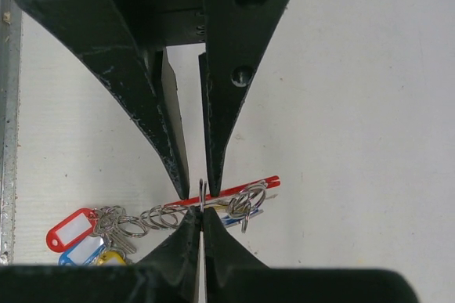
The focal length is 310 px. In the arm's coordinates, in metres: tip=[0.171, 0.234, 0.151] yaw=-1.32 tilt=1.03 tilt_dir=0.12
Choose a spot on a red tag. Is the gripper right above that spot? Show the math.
Red tag: pixel (77, 225)
Going straight down, the gripper lands at: (173, 216)
Offset right in the picture: about -0.082 m
Offset up in the picture: about -0.008 m
Picture right, in the arm's axes = (cos(yaw), sin(yaw)) = (cos(-1.32), sin(-1.32)) = (0.248, -0.969)
Picture up, in the arm's axes = (-sin(yaw), cos(yaw)) = (0.969, 0.248)
Move = offset right * picture right + offset up * picture up = -0.082 * (0.248, -0.969) + (-0.008) * (0.969, 0.248) = (-0.028, 0.077) m
Target = tip + move = (0.171, 0.234) + (-0.028, 0.077) = (0.143, 0.311) m
Length of the move = sqrt((-0.028)^2 + 0.077^2) = 0.082 m
Lined up (within 0.02 m)? 0.082 >= 0.02, so no
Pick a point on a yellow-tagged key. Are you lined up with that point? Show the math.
Yellow-tagged key: pixel (111, 257)
Going straight down, the gripper lands at: (173, 216)
Offset right in the picture: about -0.053 m
Offset up in the picture: about -0.036 m
Picture right, in the arm's axes = (cos(yaw), sin(yaw)) = (cos(-1.32), sin(-1.32)) = (0.248, -0.969)
Picture up, in the arm's axes = (-sin(yaw), cos(yaw)) = (0.969, 0.248)
Move = offset right * picture right + offset up * picture up = -0.053 * (0.248, -0.969) + (-0.036) * (0.969, 0.248) = (-0.048, 0.042) m
Target = tip + move = (0.171, 0.234) + (-0.048, 0.042) = (0.123, 0.276) m
Length of the move = sqrt((-0.048)^2 + 0.042^2) = 0.064 m
Lined up (within 0.02 m)? 0.064 >= 0.02, so no
